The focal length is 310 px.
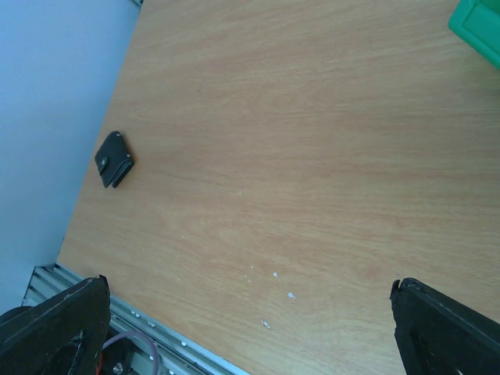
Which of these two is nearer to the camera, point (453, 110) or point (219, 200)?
point (453, 110)

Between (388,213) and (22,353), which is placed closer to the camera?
(22,353)

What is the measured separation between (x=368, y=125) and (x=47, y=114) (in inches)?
27.03

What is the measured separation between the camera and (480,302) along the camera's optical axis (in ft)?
0.798

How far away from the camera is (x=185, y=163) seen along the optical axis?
499 mm

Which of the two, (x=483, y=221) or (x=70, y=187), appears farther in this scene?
(x=70, y=187)

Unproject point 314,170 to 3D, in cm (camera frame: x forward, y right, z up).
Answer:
(36.0, 7.9, 1.7)

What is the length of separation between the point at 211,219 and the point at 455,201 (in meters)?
0.288

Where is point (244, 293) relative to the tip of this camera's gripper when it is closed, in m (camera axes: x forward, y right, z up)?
(0.275, -0.005, -0.097)

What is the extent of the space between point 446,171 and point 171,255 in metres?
0.367

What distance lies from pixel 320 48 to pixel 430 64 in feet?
0.465

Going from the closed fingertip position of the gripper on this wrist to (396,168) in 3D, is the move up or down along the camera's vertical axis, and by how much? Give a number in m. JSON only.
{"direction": "up", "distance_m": 0.050}

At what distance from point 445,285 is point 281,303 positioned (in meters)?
0.161

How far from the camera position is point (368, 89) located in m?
0.349

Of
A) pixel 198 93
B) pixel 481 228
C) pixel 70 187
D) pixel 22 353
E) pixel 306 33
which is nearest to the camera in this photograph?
pixel 22 353

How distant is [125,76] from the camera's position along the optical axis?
71.0cm

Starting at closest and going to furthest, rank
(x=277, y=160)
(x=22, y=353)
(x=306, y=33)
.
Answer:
(x=22, y=353) < (x=277, y=160) < (x=306, y=33)

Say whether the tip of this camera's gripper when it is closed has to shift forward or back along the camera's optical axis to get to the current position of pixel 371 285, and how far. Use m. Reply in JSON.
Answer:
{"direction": "forward", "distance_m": 0.197}

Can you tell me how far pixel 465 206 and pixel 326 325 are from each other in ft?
0.557

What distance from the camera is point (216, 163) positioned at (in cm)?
45.8

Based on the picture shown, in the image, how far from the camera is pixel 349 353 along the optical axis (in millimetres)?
288

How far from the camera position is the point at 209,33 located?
56.5cm

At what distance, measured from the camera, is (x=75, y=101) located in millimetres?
727

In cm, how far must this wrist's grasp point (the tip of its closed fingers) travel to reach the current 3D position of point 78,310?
4.8

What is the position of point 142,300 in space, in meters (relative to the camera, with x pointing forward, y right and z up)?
(0.471, -0.162, -0.178)

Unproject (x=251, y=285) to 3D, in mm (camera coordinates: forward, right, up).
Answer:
(369, 4, -119)

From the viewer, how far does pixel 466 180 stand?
0.889 feet
